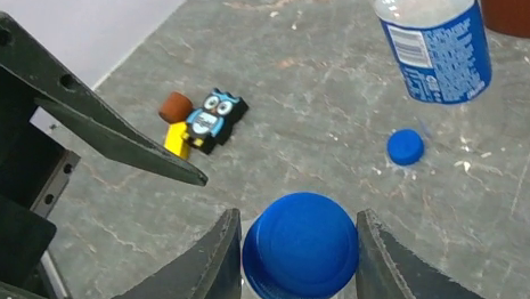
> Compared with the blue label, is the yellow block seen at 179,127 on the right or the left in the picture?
left
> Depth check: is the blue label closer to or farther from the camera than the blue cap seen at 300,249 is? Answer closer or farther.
farther
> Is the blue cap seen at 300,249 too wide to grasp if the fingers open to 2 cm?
yep
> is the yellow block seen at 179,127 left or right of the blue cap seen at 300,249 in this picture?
left
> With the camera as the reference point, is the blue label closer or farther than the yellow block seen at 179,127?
closer
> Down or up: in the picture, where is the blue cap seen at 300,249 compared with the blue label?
down
